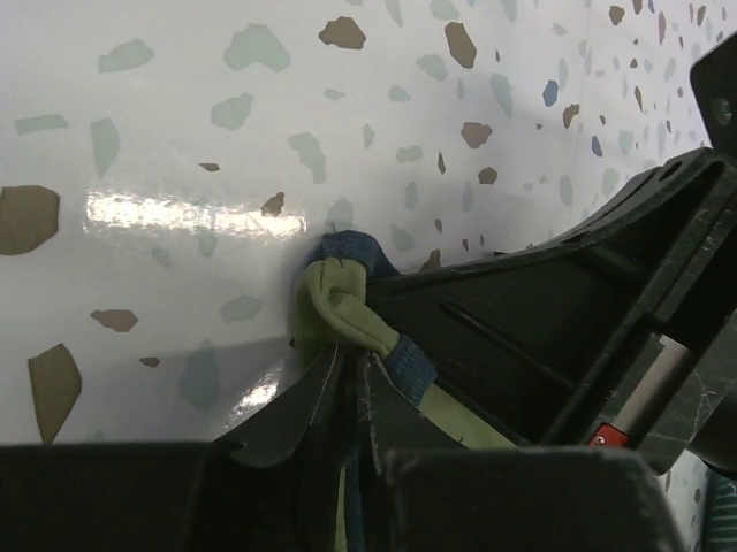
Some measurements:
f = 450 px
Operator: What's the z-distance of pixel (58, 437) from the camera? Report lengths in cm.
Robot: 11.8 cm.
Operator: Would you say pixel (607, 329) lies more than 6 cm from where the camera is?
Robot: Yes.
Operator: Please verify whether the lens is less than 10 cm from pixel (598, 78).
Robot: No.
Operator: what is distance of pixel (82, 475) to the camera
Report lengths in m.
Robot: 0.032 m.
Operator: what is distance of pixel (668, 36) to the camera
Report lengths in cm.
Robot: 31.7 cm.
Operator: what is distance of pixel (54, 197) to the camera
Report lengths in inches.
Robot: 4.4 in.
